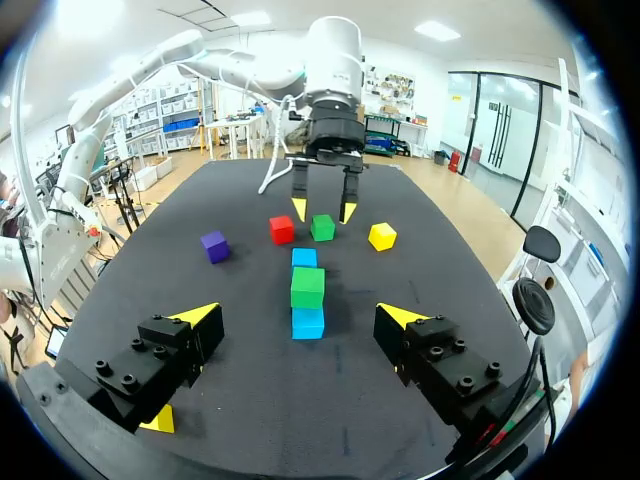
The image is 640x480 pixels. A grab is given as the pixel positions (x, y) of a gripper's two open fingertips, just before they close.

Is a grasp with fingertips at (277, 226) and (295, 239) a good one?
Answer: Yes

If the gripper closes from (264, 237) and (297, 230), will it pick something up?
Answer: Yes

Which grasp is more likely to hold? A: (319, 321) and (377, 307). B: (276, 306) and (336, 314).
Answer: B

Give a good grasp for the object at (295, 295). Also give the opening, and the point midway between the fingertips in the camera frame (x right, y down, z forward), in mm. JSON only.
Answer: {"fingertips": [[280, 305], [332, 306]], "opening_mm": 52, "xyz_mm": [0, 73, 202]}

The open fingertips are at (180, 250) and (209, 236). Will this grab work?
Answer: No

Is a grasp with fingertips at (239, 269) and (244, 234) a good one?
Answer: No

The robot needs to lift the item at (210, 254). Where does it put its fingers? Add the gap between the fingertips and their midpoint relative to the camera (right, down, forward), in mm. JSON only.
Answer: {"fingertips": [[200, 258], [231, 244]], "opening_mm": 53, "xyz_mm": [-133, 27, 290]}

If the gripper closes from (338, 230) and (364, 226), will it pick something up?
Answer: No

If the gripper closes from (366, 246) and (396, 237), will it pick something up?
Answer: Yes

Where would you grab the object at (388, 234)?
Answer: [[366, 227], [385, 257]]

